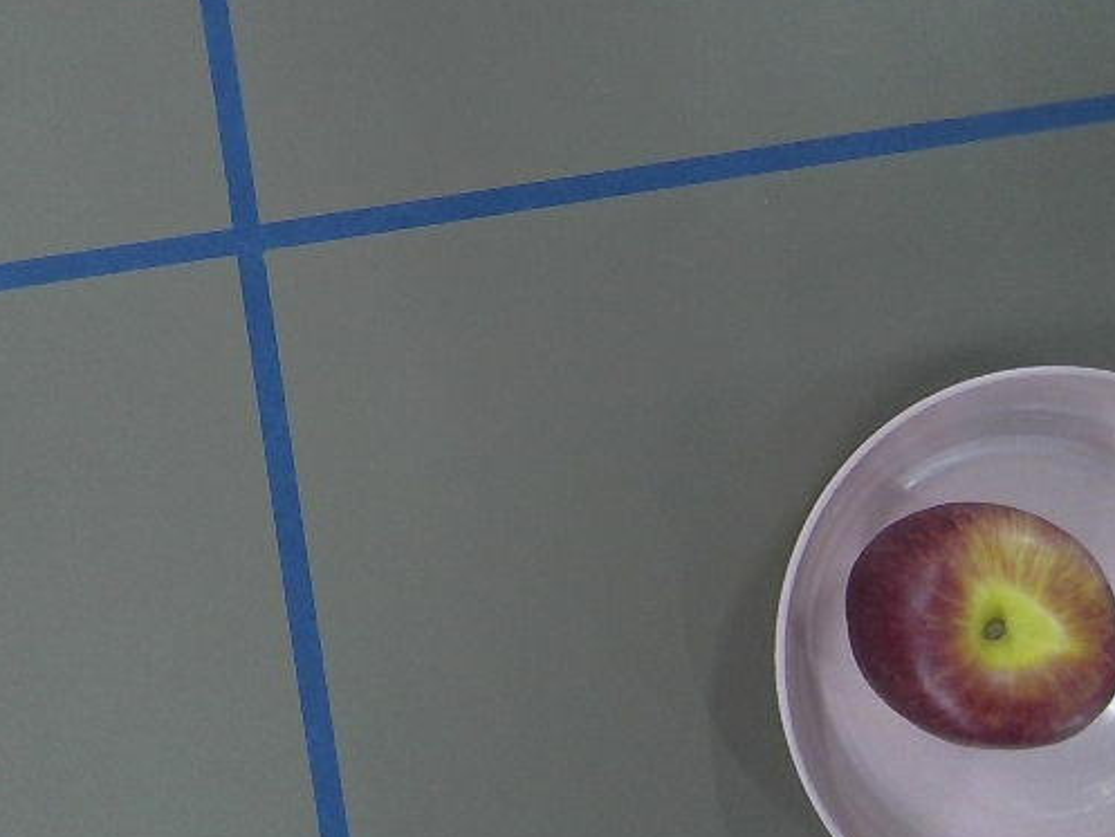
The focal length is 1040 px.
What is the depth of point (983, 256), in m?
0.39
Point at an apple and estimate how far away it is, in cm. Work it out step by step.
Location: (983, 615)
Edges: (986, 503), (986, 746)
Apparent span = 746 - 503 = 243 px
True span ≈ 7.2 cm
Depth = focal length · true span / apparent span = 1040 · 7.2 / 243 = 30.8 cm
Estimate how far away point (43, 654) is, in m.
0.37
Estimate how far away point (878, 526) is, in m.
0.37
